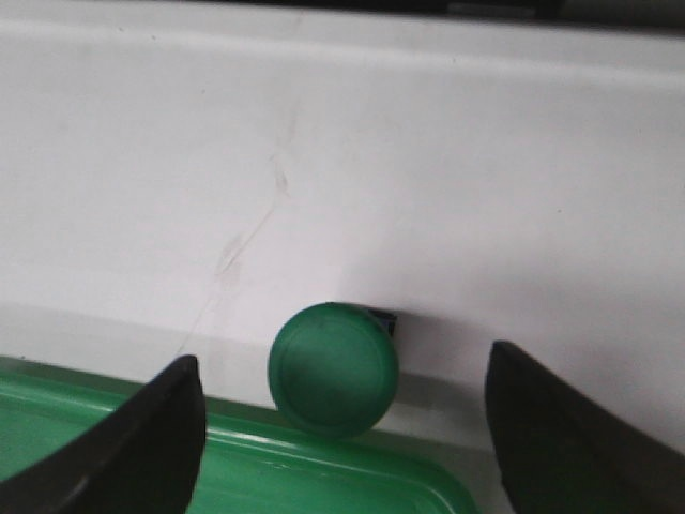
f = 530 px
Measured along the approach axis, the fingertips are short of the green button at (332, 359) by 36mm.
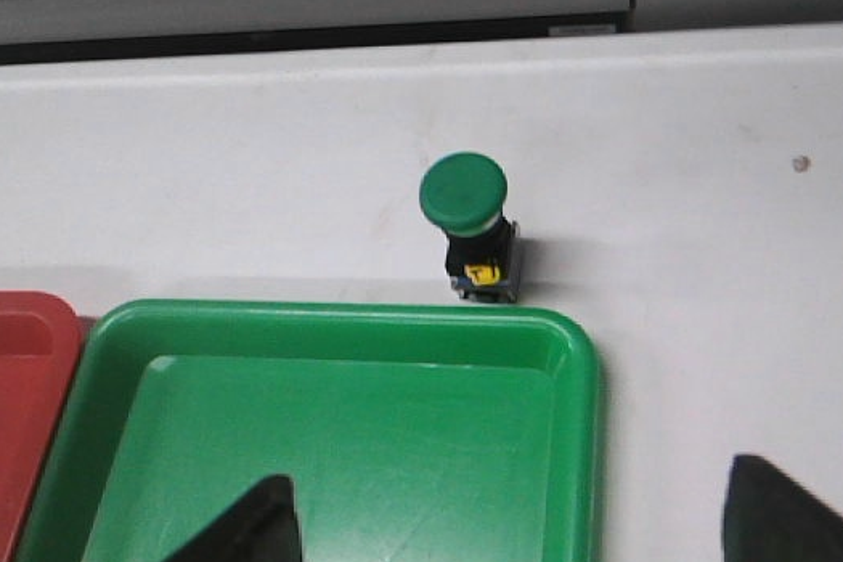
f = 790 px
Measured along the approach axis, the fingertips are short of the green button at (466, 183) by 234mm.
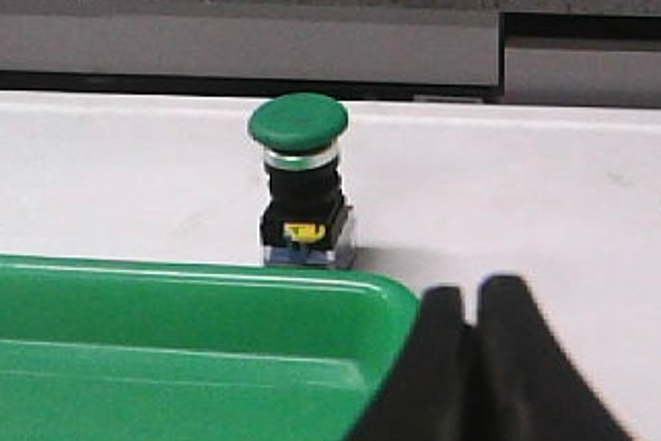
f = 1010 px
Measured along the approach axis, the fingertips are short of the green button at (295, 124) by 256mm.
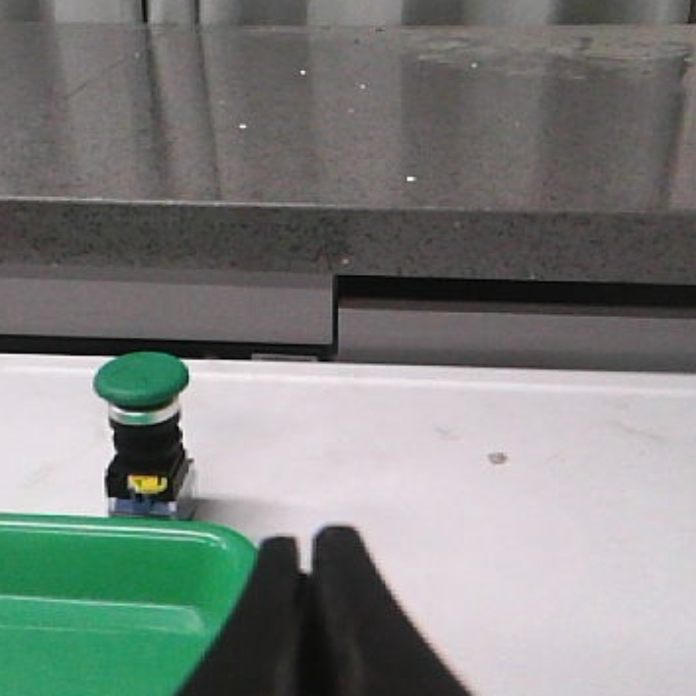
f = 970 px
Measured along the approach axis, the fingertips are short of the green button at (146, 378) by 259mm.
